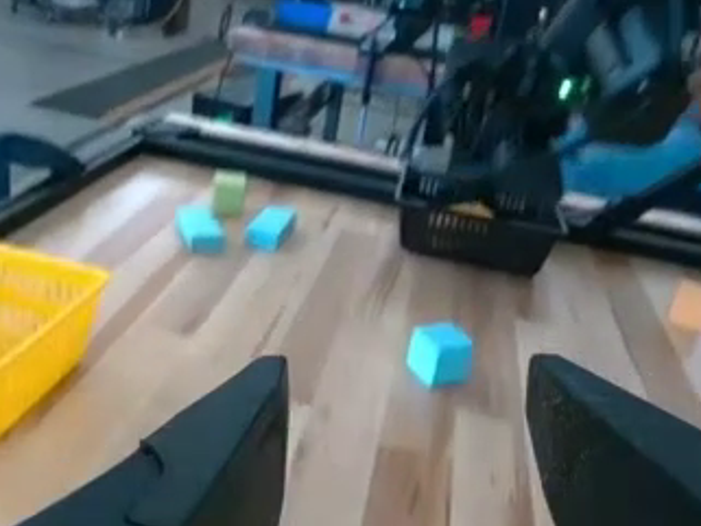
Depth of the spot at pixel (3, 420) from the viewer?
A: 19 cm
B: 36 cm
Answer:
B
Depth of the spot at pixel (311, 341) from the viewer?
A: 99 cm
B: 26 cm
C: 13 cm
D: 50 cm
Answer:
D
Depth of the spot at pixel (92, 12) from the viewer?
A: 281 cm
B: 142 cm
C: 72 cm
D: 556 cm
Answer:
D
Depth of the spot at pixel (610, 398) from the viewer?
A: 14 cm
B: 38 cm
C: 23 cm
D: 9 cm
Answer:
D
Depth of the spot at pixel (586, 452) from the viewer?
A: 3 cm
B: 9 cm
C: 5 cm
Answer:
B
